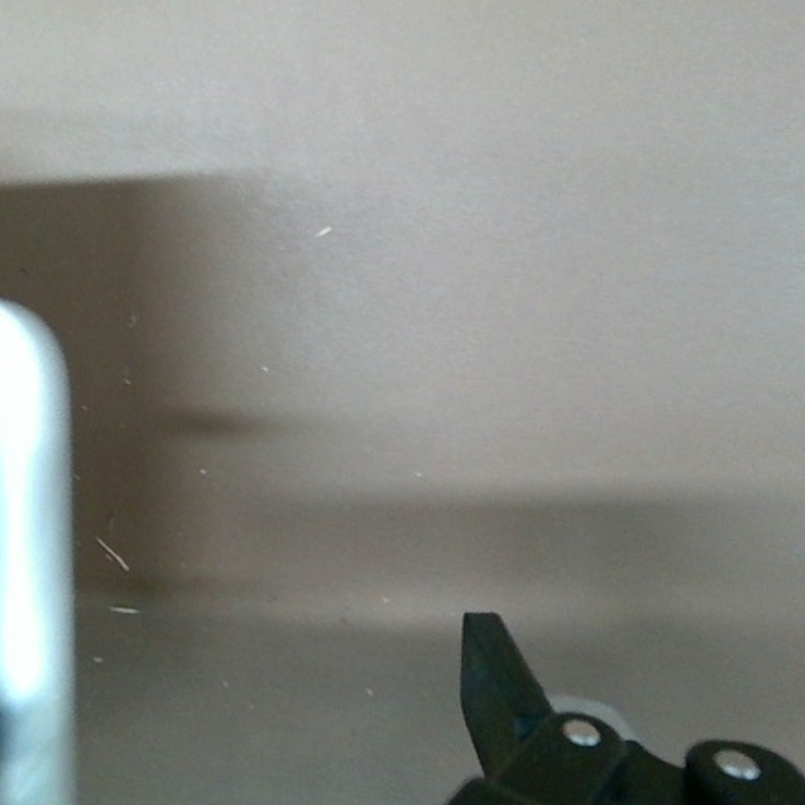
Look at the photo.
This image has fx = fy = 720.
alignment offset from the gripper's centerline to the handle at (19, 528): 38 mm left, then 38 mm up.
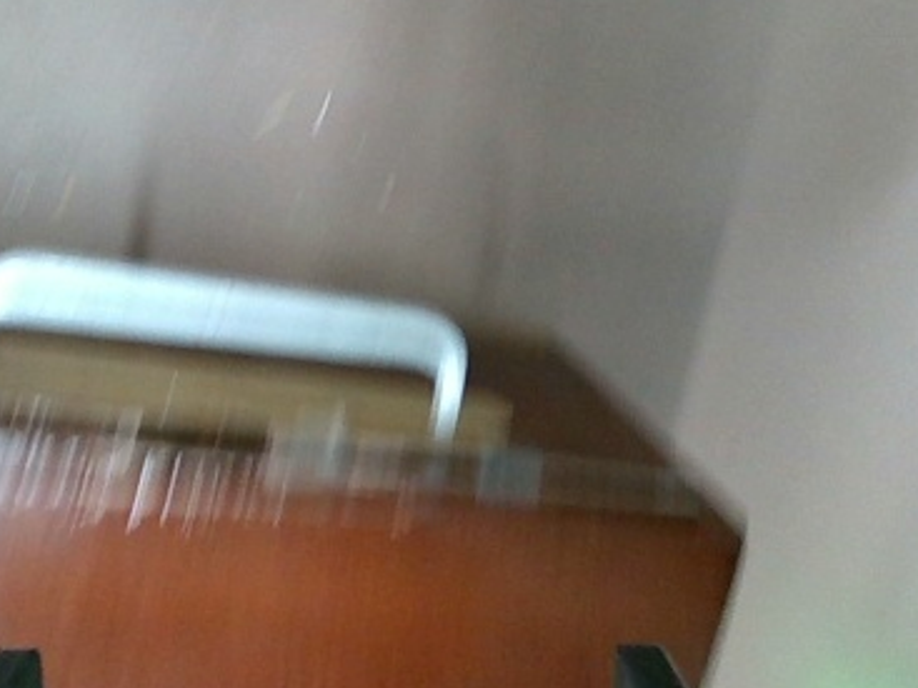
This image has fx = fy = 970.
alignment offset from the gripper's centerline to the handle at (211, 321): 52 mm left, then 47 mm up.
